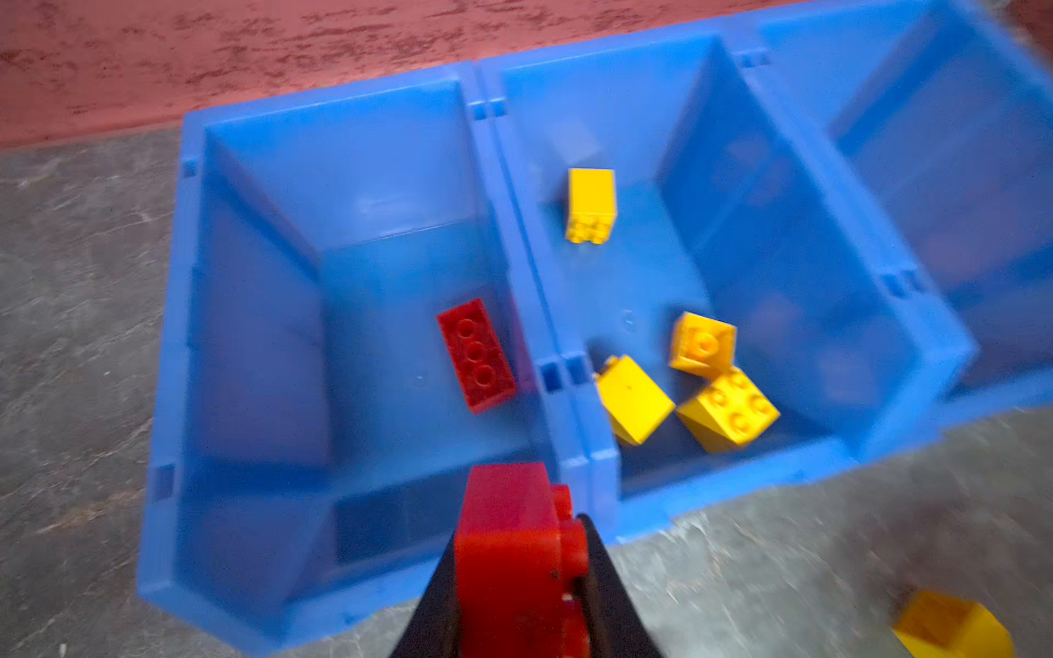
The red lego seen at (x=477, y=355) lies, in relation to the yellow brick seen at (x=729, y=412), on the left side of it in the image.
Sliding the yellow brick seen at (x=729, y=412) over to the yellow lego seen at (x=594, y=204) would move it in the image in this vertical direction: up.
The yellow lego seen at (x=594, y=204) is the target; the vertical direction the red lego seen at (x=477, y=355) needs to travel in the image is up.
